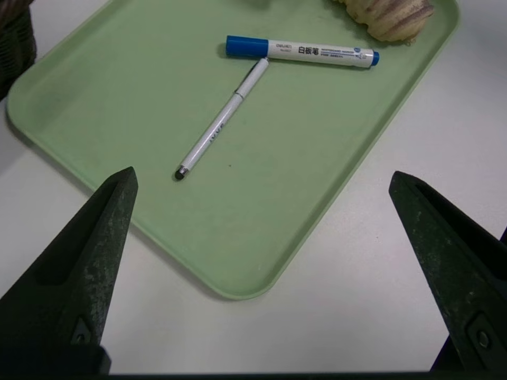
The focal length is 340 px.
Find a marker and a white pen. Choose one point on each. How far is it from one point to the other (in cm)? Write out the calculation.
Marker: at (242, 46), depth ≈ 30.5 cm
White pen: at (256, 72), depth ≈ 30.7 cm
Offset across the image ≈ 2.6 cm
Depth offset = 30.7 - 30.5 = 0.2 cm
Total distance = √(offset across the image² + depth offset²) = √(2.6² + 0.2²) = 2.6 cm
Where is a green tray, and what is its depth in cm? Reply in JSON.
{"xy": [115, 103], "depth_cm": 29.3}
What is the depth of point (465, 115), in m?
0.32
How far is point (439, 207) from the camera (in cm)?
9.9
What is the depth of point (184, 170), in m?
0.28
